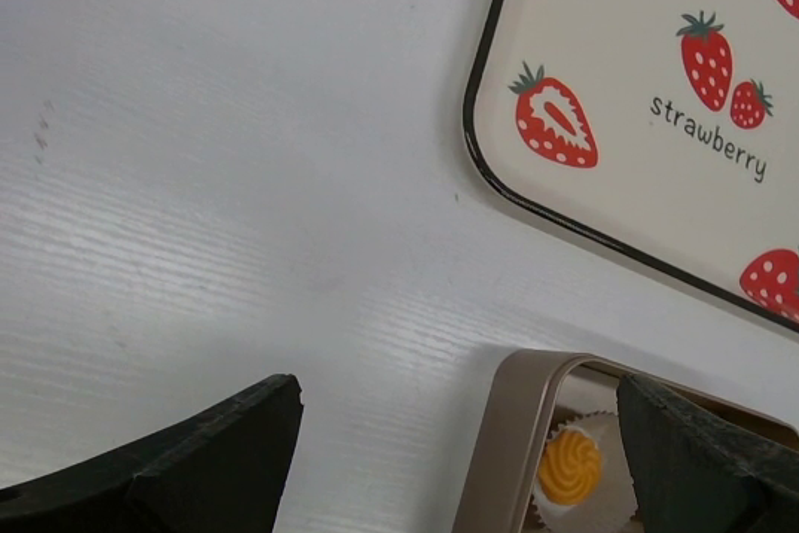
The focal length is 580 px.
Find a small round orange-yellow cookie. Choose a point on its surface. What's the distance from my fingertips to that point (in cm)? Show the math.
Where the fingertips would meet: pixel (457, 386), depth ≈ 14.9 cm
Small round orange-yellow cookie: pixel (570, 471), depth ≈ 32.0 cm
Ahead = object depth - fingertip depth = 32.0 - 14.9 = 17.1 cm
Right of the fingertips ≈ 5.6 cm
Down from the fingertips ≈ 6.6 cm
Distance = √(ahead² + right² + down²) = √(17.1² + 5.6² + 6.6²) = 19.2 cm
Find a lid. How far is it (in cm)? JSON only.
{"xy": [695, 112], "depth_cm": 37.7}
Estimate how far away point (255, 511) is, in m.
0.120
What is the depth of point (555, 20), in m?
0.331
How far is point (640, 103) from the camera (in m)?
0.357
